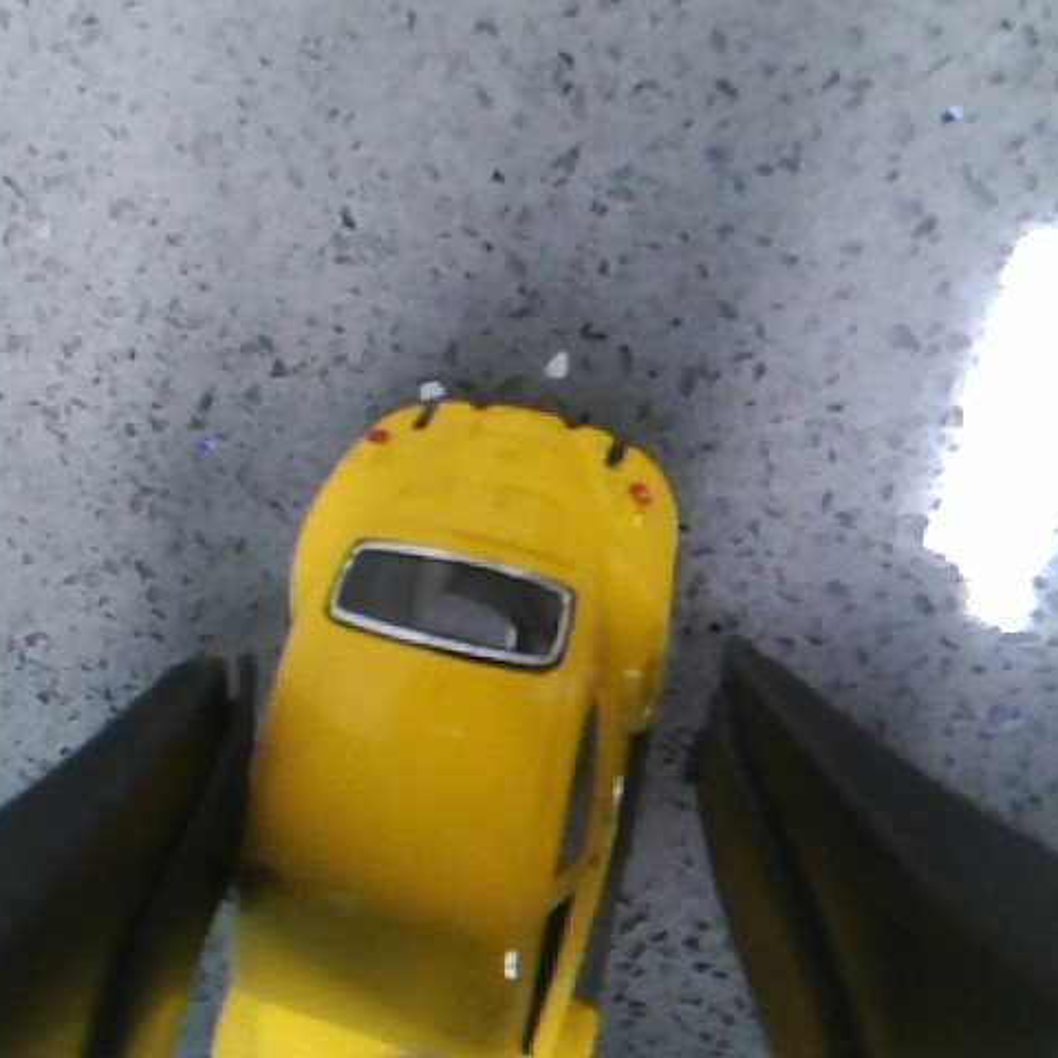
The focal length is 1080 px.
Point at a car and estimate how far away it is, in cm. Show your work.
Pixel: (472, 666)
Edge pixels: (269, 713), (625, 778)
Size in the image = √((625 - 269)² + (778 - 713)²) = 362 px
Physical size ≈ 3.9 cm
Depth = focal length × physical size / size in the image = 1080 × 3.9 / 362 = 11.6 cm
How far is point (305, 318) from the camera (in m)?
0.152
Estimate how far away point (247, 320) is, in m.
0.154
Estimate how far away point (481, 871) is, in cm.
10.2
